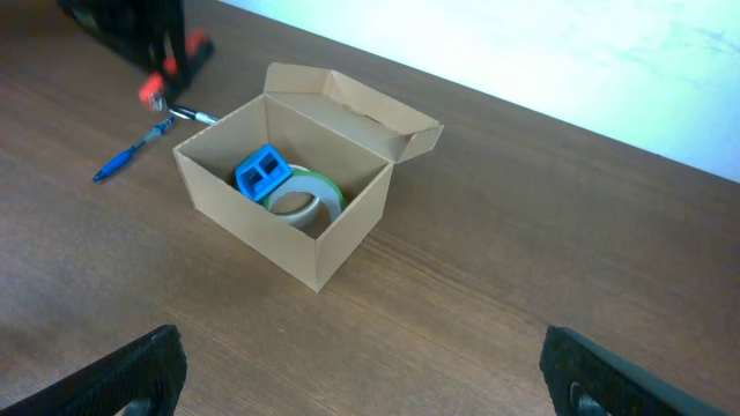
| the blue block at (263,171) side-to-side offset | 4in left. |
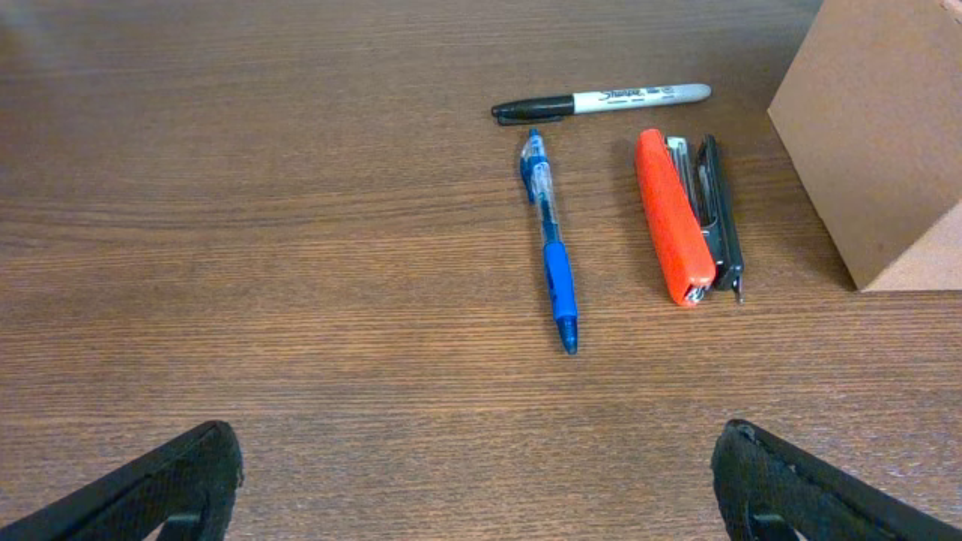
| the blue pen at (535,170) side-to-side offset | 1in right. |
